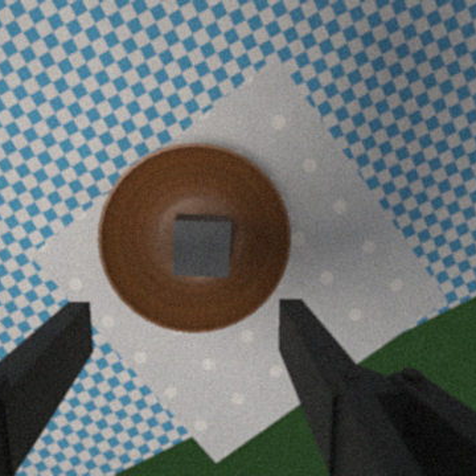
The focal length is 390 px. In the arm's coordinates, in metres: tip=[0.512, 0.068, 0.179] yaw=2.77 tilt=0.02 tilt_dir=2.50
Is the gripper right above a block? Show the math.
Block: pixel (201, 245)
Spot straight below the gripper: (191, 245)
Gap right in the image ≈ 0.009 m
Gap up in the image ≈ 0.000 m
Image right, in the arm's axes = (cos(yaw), sin(yaw)) = (cos(2.77), sin(2.77)) = (-0.932, 0.363)
Image up, in the arm's axes = (-sin(yaw), cos(yaw)) = (-0.363, -0.932)
Move = gap right × image right + gap up × image up = 0.009 × (-0.932, 0.363) + 0.000 × (-0.363, -0.932) = (-0.008, 0.003) m
New position = tip + move = (0.512, 0.068) + (-0.008, 0.003) = (0.504, 0.071) m
Distance to move = √((-0.008)² + 0.003²) = 0.009 m
Lined up (within 0.02 m)? 0.009 < 0.02, so yes
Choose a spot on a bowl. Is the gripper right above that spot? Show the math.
Bowl: pixel (151, 229)
Spot straight below the gripper: (191, 245)
Gap right in the image ≈ -0.039 m
Gap up in the image ≈ 0.007 m
Image right, in the arm's axes = (cos(yaw), sin(yaw)) = (cos(2.77), sin(2.77)) = (-0.932, 0.363)
Image up, in the arm's axes = (-sin(yaw), cos(yaw)) = (-0.363, -0.932)
Move = gap right × image right + gap up × image up = -0.039 × (-0.932, 0.363) + 0.007 × (-0.363, -0.932) = (0.034, -0.021) m
New position = tip + move = (0.512, 0.068) + (0.034, -0.021) = (0.546, 0.047) m
Distance to move = √(0.034² + (-0.021)²) = 0.040 m
Lined up (within 0.02 m)? 0.040 ≥ 0.02, so no
